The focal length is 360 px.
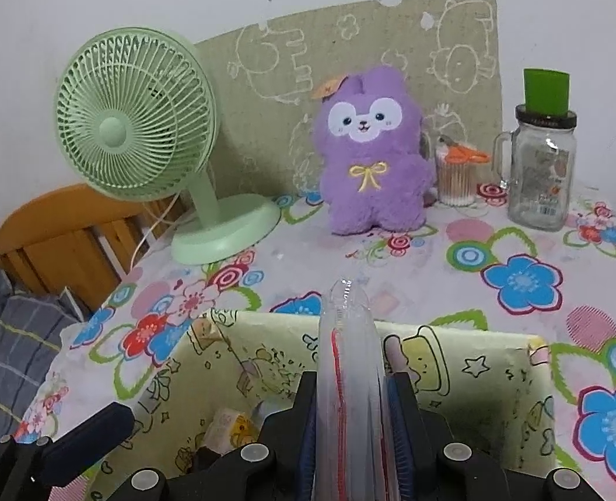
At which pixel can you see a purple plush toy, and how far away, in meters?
[371, 150], 0.405 meters

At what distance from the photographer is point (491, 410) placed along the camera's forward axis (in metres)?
0.16

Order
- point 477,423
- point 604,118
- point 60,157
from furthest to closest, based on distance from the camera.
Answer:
point 60,157
point 604,118
point 477,423

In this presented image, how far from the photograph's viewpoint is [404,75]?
0.45m

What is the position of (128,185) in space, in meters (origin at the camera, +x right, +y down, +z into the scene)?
(-0.216, -0.081, 0.389)

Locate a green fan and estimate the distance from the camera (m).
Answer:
(135, 115), 0.329 m

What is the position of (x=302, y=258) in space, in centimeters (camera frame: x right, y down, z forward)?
(-0.7, 0.9, 42.8)

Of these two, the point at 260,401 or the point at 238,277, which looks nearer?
the point at 260,401

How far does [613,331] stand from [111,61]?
55.2 centimetres

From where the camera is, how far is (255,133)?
0.56 metres

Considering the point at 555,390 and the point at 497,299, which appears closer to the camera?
the point at 555,390

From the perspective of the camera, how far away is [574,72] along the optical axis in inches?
14.10

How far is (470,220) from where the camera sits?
41.4cm

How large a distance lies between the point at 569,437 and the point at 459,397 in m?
0.10

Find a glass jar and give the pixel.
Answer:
[542, 167]

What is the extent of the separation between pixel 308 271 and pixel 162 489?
34.5 cm

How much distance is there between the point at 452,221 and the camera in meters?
0.42

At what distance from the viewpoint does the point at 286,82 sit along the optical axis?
500 mm

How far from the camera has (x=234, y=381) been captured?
0.739ft

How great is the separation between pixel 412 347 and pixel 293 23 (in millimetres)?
474
